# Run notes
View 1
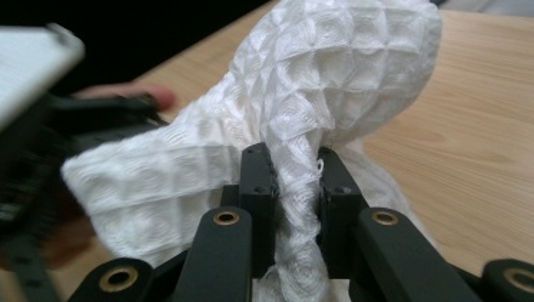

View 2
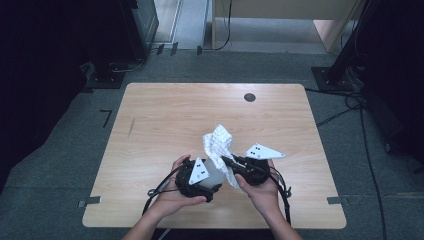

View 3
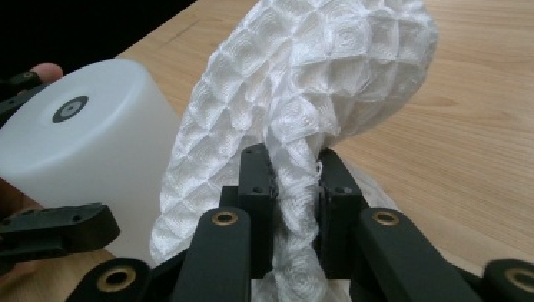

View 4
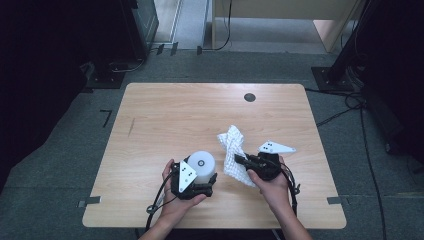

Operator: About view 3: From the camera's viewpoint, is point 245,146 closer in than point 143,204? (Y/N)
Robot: Y.
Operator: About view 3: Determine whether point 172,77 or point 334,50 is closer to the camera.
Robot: Point 334,50.
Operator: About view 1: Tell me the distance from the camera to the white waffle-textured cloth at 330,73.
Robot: Looks like 0.093 m.
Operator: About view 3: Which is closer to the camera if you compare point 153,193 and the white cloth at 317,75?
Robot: The white cloth at 317,75 is in front.
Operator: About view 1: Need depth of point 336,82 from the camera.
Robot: About 0.094 m from the camera.
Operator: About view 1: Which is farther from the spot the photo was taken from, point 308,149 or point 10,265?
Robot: I think point 10,265.
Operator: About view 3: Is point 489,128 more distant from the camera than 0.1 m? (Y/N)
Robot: Y.
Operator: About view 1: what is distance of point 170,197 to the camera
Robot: Somewhere near 0.099 m.
